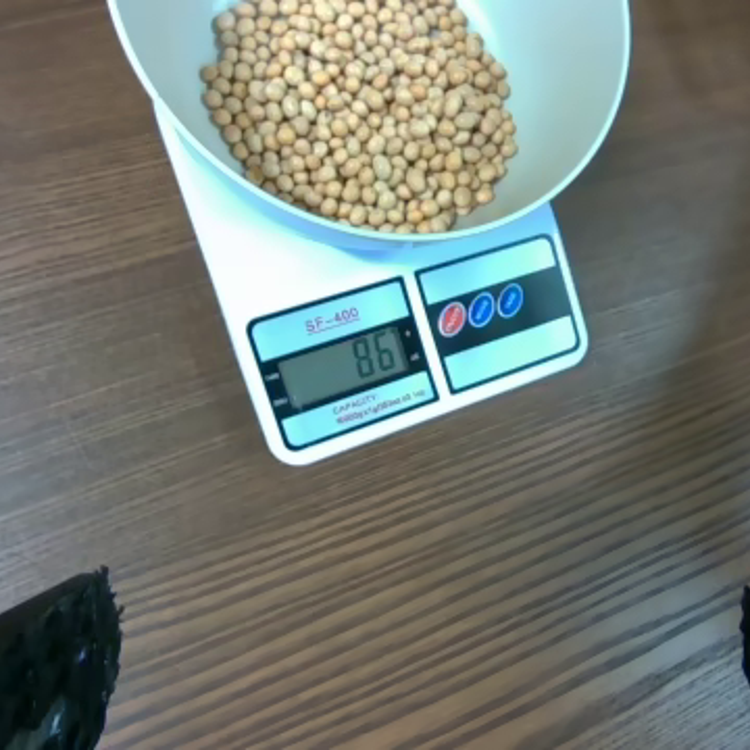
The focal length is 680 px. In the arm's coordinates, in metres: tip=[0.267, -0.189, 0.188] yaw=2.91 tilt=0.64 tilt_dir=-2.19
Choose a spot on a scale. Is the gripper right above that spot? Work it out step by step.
Scale: at (403, 373)
Going straight down, the gripper lands at: (320, 513)
Gap right in the picture: about 0.032 m
Gap up in the picture: about 0.059 m
Picture right, in the arm's axes = (cos(yaw), sin(yaw)) = (cos(2.91), sin(2.91)) = (-0.973, 0.230)
Picture up, in the arm's axes = (-sin(yaw), cos(yaw)) = (-0.230, -0.973)
Move = gap right * picture right + gap up * picture up = 0.032 * (-0.973, 0.230) + 0.059 * (-0.230, -0.973) = (-0.045, -0.050) m
New position = tip + move = (0.267, -0.189) + (-0.045, -0.050) = (0.222, -0.239) m
Distance to move = sqrt((-0.045)^2 + (-0.050)^2) = 0.067 m
Lined up (within 0.02 m)? 0.067 >= 0.02, so no
